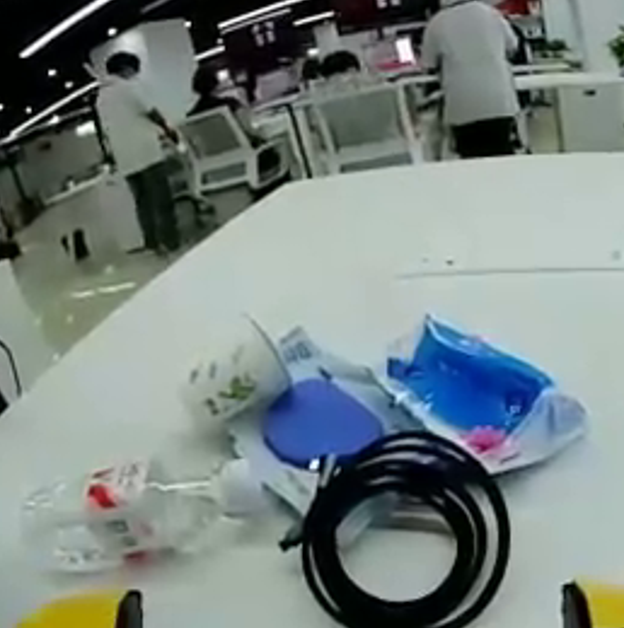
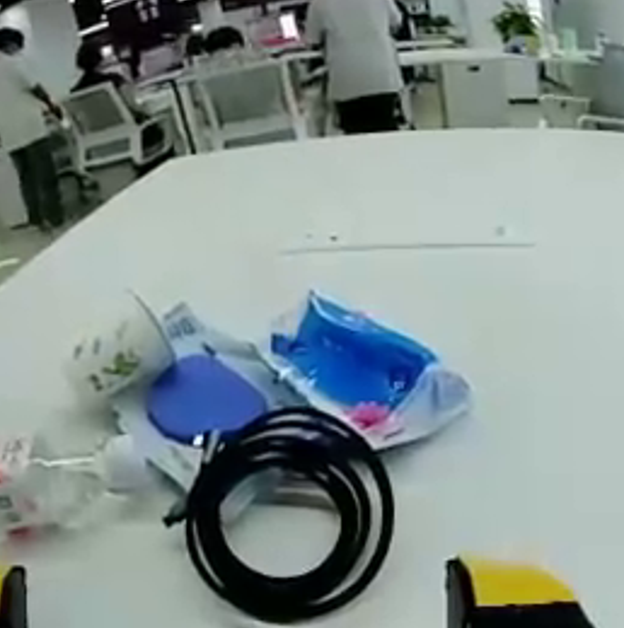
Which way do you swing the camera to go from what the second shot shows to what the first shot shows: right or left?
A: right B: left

B

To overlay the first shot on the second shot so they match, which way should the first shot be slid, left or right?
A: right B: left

B

